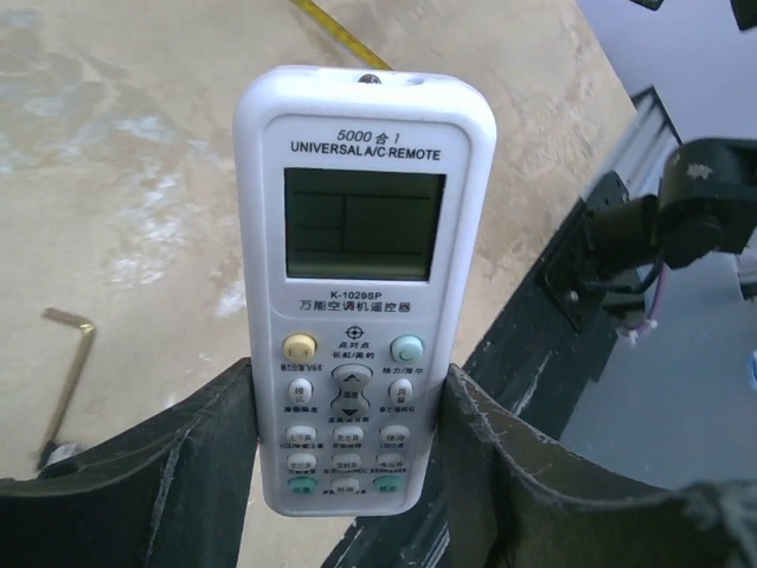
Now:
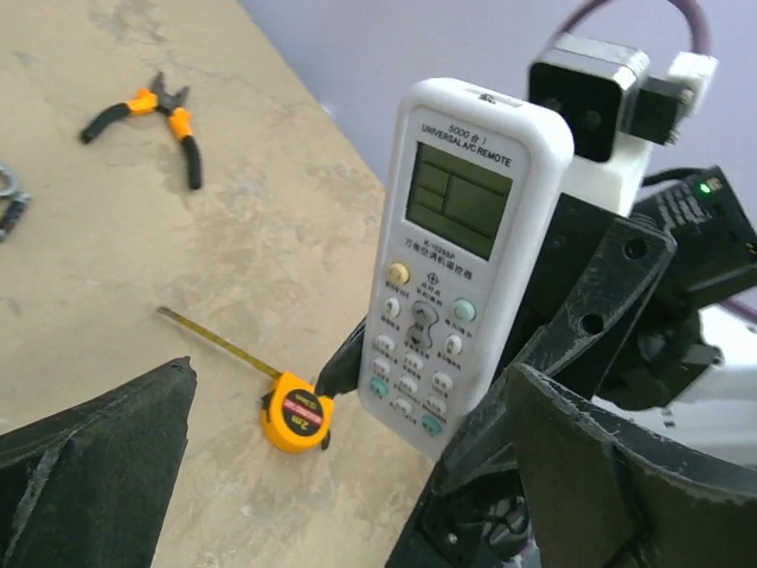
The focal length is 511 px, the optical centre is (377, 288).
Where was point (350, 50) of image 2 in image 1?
out of view
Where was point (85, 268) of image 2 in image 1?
out of view
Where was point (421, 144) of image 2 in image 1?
moved
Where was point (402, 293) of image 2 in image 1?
moved
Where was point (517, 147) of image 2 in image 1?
moved
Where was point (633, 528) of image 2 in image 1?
on the gripper
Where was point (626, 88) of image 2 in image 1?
out of view
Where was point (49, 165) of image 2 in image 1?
out of view
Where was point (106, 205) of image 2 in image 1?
out of view
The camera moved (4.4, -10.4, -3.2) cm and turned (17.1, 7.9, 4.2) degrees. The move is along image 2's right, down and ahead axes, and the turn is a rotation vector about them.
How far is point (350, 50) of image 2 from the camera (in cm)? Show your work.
Same point in image 1: out of view, so can't triangulate
Estimated depth ≈ 71.0 cm
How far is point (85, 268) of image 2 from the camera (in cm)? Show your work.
Same point in image 1: out of view, so can't triangulate
Estimated depth ≈ 37.5 cm
